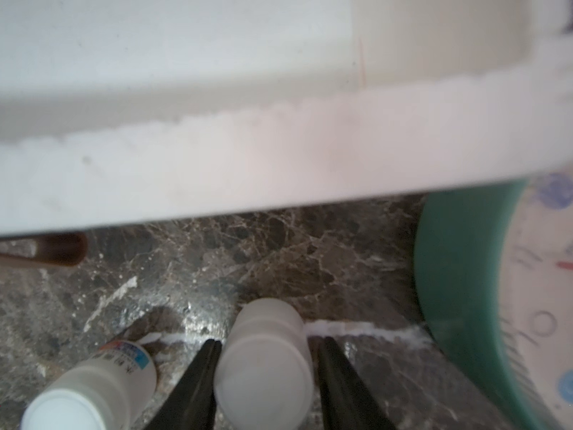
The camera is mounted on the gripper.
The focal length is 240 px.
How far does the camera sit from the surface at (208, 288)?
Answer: 0.110 m
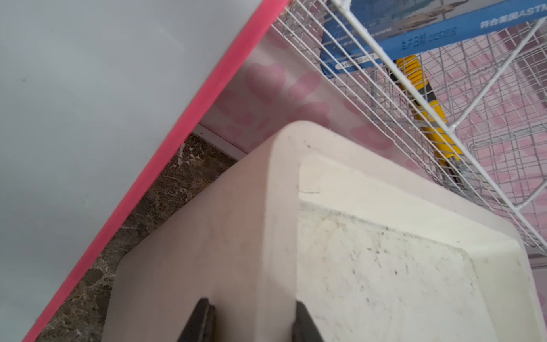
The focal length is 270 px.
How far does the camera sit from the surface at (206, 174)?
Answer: 0.390 m
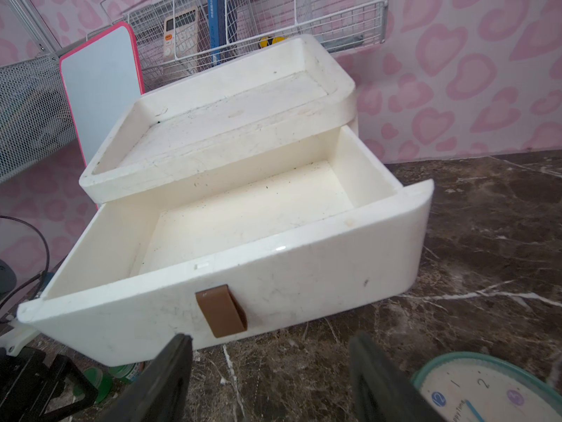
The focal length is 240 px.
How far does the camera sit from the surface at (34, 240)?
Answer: 0.580 m
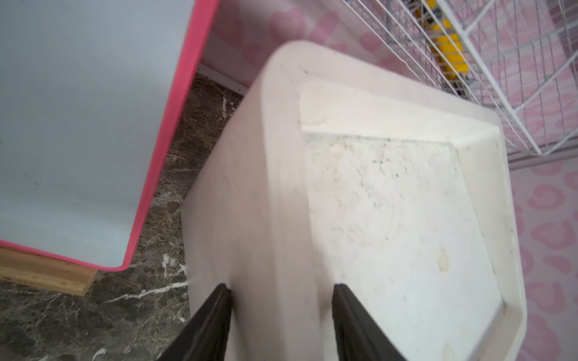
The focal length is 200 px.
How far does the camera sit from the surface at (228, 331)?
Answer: 0.084 m
